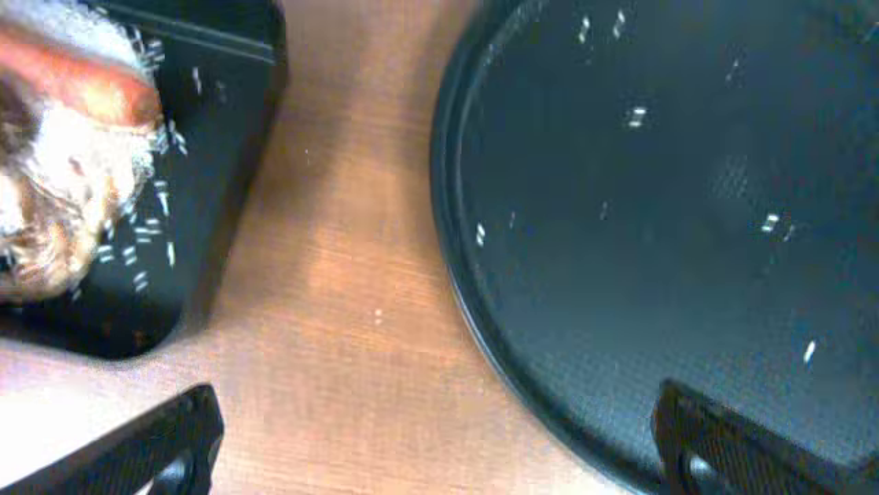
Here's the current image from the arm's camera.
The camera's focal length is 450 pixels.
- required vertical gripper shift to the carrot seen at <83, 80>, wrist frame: Up 5.2 cm
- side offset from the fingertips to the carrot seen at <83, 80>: Left 16.4 cm
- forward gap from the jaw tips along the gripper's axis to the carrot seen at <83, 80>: 14.5 cm
